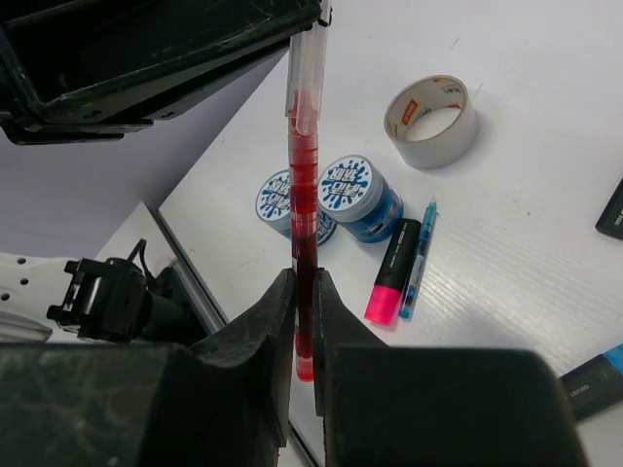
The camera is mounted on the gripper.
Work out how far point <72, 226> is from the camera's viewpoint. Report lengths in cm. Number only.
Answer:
63.9
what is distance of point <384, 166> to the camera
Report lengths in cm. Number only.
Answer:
43.0
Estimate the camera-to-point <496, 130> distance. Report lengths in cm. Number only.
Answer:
37.2
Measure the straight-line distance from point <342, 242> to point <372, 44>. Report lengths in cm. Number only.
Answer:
30.6
